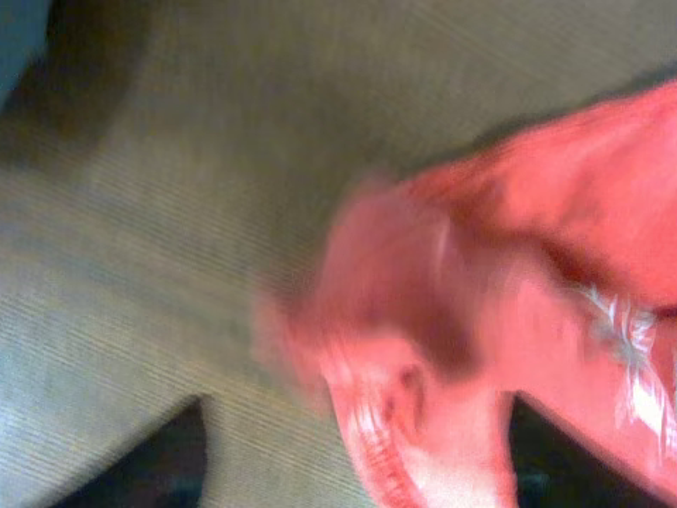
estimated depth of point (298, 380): 0.193 m
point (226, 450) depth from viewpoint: 0.190 m
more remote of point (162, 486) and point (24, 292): point (24, 292)
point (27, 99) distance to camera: 0.193 m
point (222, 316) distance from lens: 0.193 m
